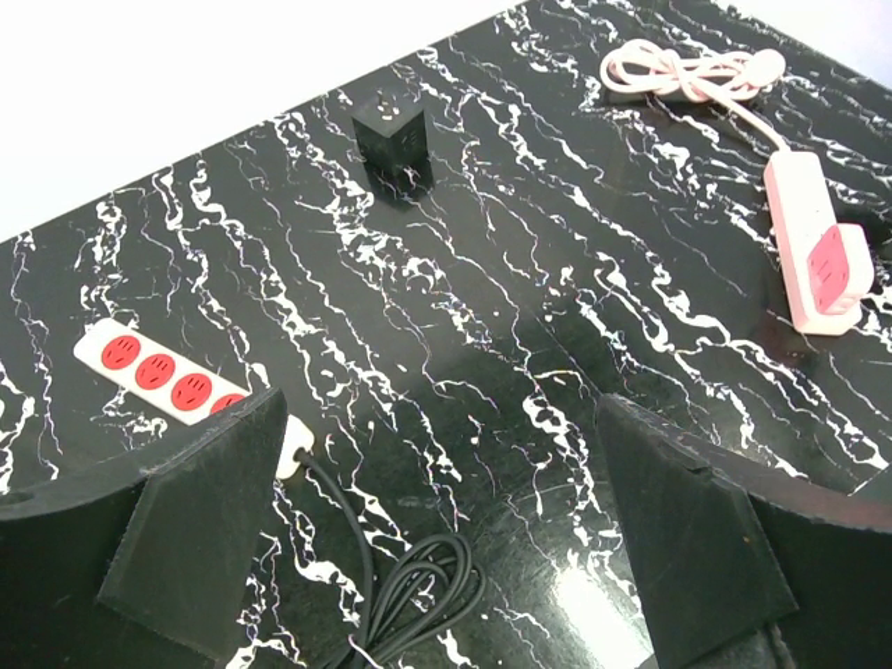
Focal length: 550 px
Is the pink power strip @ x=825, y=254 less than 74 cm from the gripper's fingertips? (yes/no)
yes
